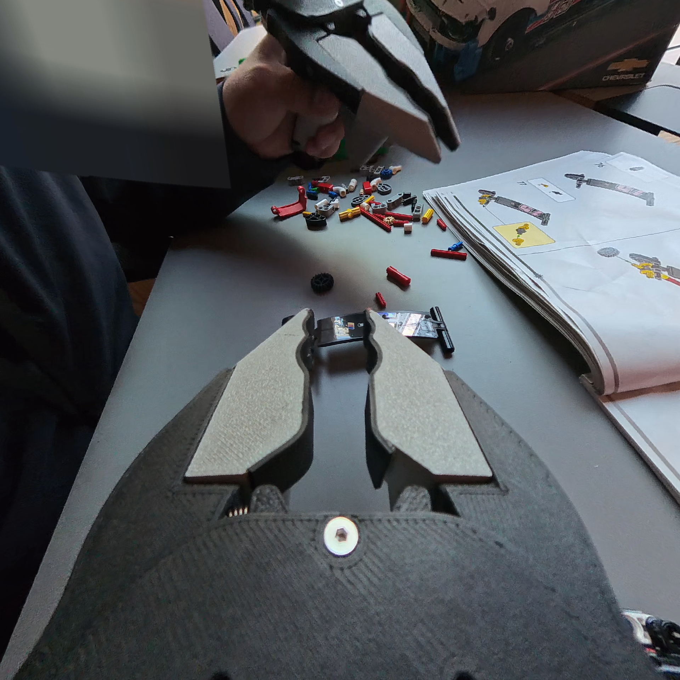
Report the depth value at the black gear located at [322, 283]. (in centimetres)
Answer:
25.5cm
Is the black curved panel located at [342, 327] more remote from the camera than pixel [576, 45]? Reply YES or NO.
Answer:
NO
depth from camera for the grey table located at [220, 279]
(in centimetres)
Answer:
29.4cm
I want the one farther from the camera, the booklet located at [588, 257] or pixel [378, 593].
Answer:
The booklet located at [588, 257]
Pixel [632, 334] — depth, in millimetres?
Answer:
160mm
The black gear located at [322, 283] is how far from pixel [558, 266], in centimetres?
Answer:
18.0cm
